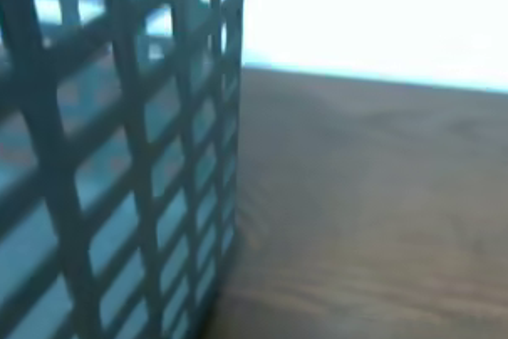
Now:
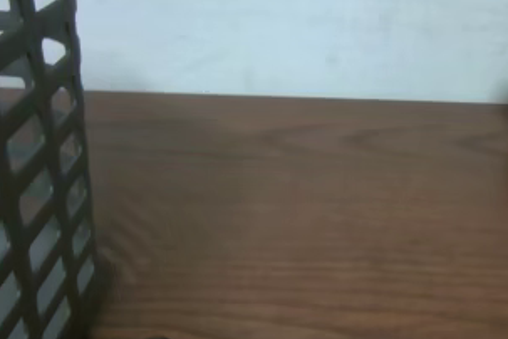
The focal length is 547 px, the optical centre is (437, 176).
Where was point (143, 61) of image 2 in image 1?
[268, 40]
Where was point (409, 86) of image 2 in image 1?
out of view
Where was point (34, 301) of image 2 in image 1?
[196, 259]
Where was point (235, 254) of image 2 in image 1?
[347, 230]
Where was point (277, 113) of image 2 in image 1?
[386, 97]
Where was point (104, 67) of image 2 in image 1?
hidden
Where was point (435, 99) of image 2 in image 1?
out of view
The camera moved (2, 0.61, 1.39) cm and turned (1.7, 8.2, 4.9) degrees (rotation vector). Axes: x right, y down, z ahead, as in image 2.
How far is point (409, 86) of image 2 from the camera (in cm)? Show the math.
In image 1: out of view, so can't triangulate
Depth ≈ 62.4 cm
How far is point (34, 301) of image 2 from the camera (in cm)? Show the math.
In image 1: (196, 259)
Lens distortion: too large to triangulate
Depth ≈ 21.2 cm
